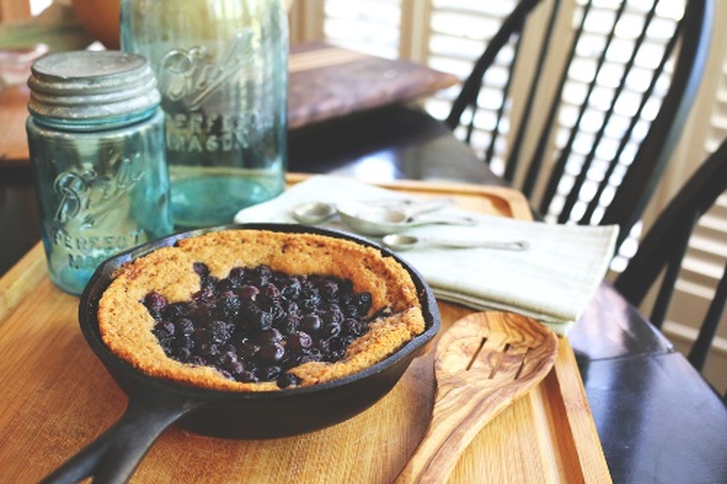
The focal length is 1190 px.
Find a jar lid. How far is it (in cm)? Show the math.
Location: (92, 85)
Endpoints: (29, 86), (156, 83)
Span in the image = sqrt((156 - 29)**2 + (86 - 83)**2) = 127 px
True span ~ 6.4 cm
Depth = focal length * true span / span in the image = 1190 * 6.4 / 127 = 60.0 cm
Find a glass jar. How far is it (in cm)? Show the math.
Location: (96, 159)
Endpoints: (82, 289), (96, 54)
Span in the image = sqrt((96 - 82)**2 + (289 - 54)**2) = 235 px
True span ~ 12.6 cm
Depth = focal length * true span / span in the image = 1190 * 12.6 / 235 = 63.8 cm
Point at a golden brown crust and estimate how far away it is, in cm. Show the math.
Location: (253, 253)
Endpoints: (99, 305), (416, 294)
Span in the image = sqrt((416 - 99)**2 + (305 - 294)**2) = 317 px
True span ~ 16.0 cm
Depth = focal length * true span / span in the image = 1190 * 16.0 / 317 = 60.1 cm
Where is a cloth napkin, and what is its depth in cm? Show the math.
Location: (482, 269)
Endpoints: (240, 211), (598, 284)
Span in the image = sqrt((598 - 240)**2 + (284 - 211)**2) = 365 px
True span ~ 20.8 cm
Depth = focal length * true span / span in the image = 1190 * 20.8 / 365 = 67.8 cm
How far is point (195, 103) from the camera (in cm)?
71.0
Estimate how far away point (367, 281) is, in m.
0.606
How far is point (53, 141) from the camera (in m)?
0.617
